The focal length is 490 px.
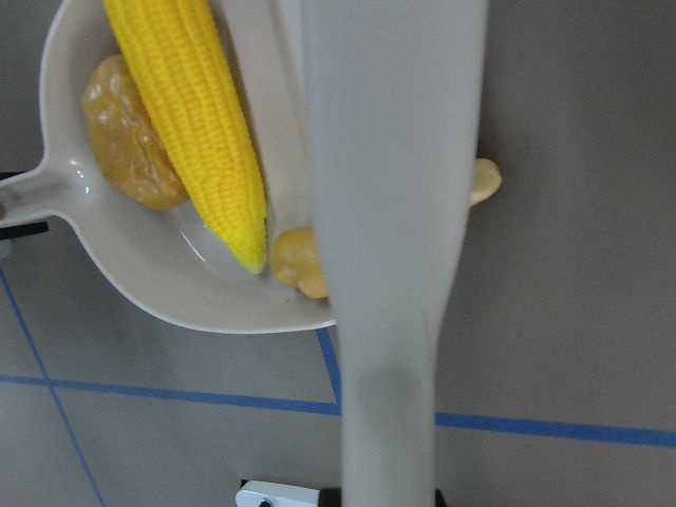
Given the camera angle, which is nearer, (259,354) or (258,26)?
(258,26)

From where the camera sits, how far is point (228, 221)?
0.955 ft

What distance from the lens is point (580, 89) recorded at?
0.710 feet

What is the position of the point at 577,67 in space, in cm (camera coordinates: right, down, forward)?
(10.4, -8.1, 21.4)

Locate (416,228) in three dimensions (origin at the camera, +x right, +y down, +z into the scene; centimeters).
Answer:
(2.1, -0.6, 13.0)

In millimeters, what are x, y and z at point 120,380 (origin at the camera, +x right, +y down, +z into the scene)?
(-216, 127, 482)

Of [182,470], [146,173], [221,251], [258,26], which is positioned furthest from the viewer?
[182,470]

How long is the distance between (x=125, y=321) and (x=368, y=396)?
14.76 inches

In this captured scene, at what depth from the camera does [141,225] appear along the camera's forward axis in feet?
1.098

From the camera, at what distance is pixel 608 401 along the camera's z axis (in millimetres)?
259

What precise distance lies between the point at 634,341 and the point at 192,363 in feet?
1.077

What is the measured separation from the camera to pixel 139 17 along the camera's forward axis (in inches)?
9.58

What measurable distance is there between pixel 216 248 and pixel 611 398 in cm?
26.1

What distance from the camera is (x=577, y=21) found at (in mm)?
208

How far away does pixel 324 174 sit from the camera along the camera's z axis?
0.134 metres

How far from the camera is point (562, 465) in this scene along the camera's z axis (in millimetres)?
285

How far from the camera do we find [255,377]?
15.22 inches

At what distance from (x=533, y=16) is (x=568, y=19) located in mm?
15

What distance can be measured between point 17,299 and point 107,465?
212 mm

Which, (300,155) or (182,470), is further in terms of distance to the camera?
(182,470)

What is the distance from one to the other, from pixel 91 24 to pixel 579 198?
11.20 inches

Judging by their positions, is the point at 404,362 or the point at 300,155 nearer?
the point at 404,362

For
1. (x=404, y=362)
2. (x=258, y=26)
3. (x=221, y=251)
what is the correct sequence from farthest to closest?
(x=221, y=251)
(x=258, y=26)
(x=404, y=362)
